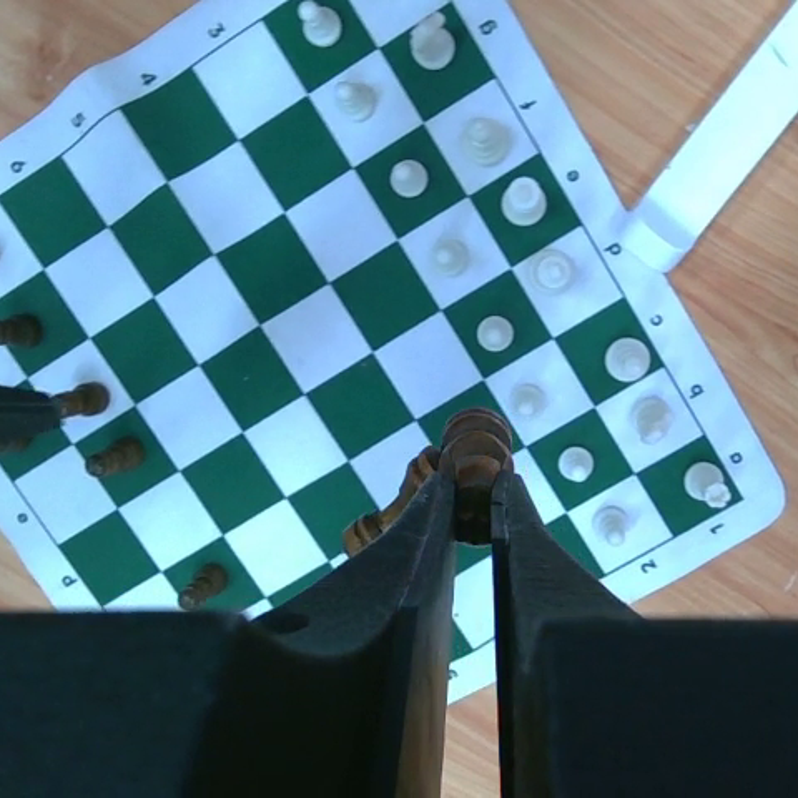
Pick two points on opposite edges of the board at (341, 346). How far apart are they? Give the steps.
Real size ≈ 33.2 cm
Opposite edges: (10, 539), (612, 190)
Size in pixels = sqrt((612 - 10)^2 + (539 - 190)^2) = 696 px
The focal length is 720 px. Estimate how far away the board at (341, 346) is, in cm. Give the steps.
Distance from the camera = focal length * real size / size in pixels = 720 * 33.2 / 696 = 34.3 cm
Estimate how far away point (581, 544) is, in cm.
34.1
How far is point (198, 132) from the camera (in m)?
0.316
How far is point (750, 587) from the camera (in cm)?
34.4
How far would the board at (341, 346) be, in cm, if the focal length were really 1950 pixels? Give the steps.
Distance from the camera = focal length * real size / size in pixels = 1950 * 33.2 / 696 = 93.0 cm
